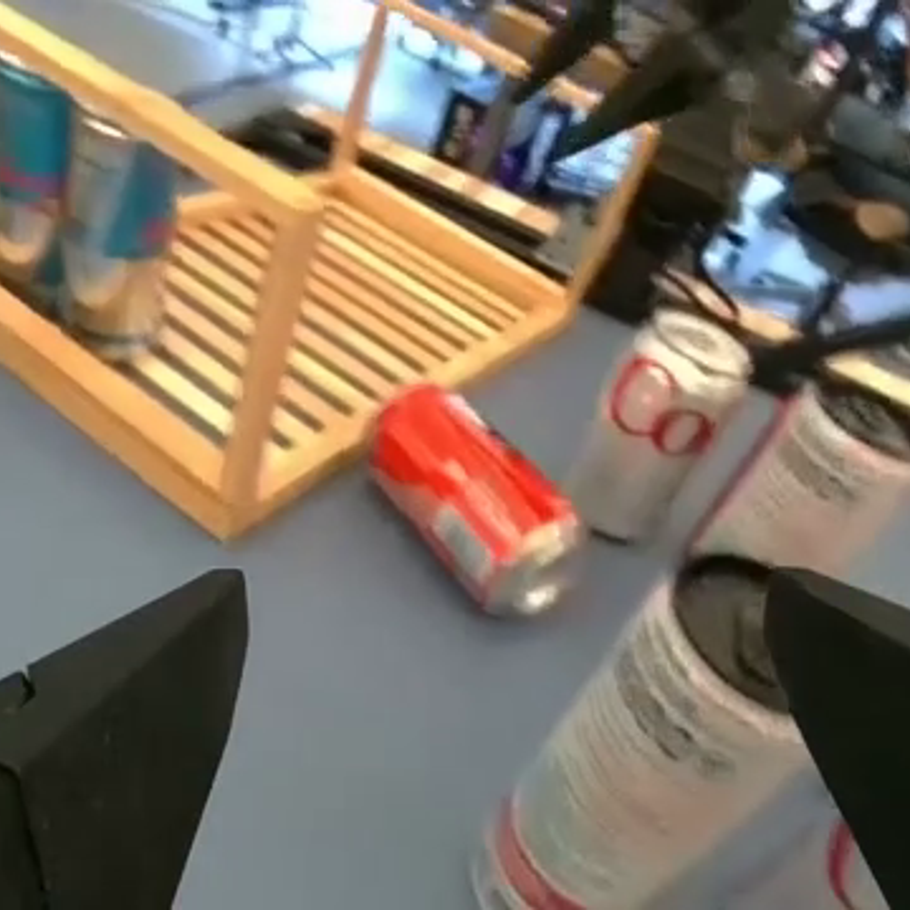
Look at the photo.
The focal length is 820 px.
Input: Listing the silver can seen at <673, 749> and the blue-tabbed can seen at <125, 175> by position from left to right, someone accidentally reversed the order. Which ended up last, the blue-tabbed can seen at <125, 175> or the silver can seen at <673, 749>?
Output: the blue-tabbed can
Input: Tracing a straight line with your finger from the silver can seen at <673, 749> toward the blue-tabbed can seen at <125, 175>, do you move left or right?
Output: left
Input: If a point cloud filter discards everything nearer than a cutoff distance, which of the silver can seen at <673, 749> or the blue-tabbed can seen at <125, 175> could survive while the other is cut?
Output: the blue-tabbed can
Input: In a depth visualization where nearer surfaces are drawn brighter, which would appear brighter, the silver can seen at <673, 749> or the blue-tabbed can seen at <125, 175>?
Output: the silver can
